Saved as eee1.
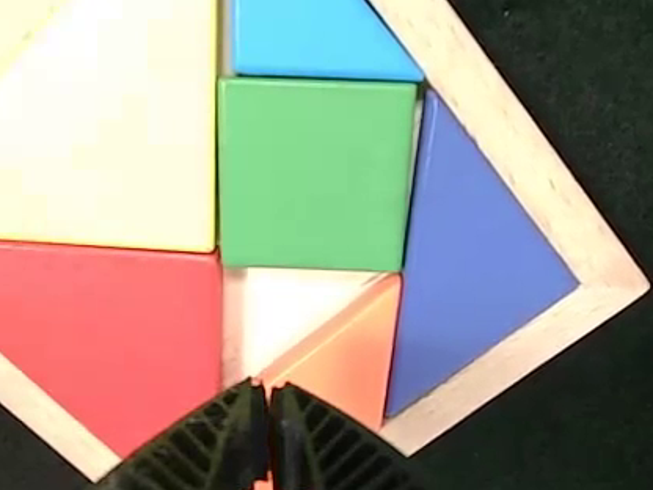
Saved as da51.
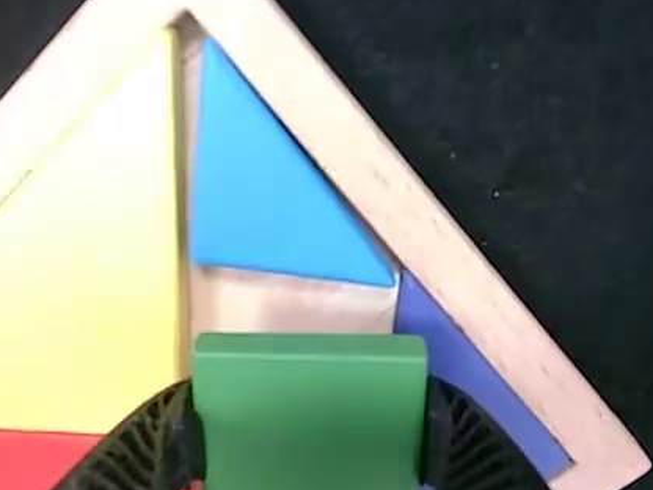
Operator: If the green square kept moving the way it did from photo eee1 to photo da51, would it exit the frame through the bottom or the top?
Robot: the bottom
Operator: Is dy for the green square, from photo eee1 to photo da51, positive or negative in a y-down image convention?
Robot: positive
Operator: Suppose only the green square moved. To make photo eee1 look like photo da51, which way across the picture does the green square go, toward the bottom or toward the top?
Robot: toward the bottom
